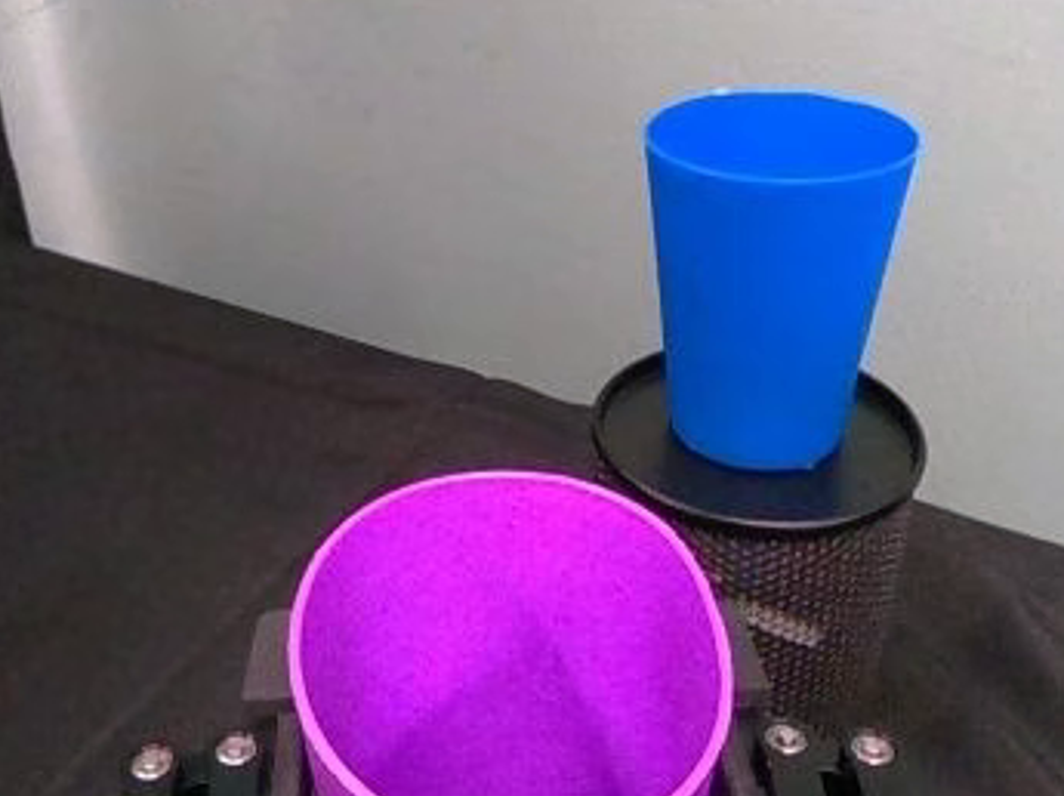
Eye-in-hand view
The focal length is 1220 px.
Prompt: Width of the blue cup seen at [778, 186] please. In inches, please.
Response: around 2.0 inches

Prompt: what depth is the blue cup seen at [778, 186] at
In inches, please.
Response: around 10.3 inches

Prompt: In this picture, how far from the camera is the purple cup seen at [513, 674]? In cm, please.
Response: around 16.9 centimeters

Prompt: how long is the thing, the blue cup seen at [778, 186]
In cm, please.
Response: around 9.5 centimeters

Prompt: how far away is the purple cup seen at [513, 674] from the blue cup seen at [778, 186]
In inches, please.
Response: around 5.3 inches

